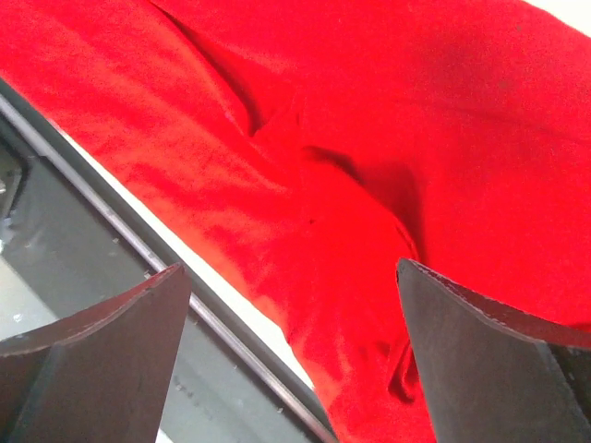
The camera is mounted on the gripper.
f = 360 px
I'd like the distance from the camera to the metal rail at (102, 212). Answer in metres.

About 0.298 m

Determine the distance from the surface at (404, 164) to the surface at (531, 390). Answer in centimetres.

About 15.4 cm

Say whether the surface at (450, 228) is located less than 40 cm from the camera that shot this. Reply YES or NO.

YES

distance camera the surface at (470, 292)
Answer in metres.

About 0.106 m

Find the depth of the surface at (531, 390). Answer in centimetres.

About 6.6 cm

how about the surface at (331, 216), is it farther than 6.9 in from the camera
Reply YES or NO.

YES

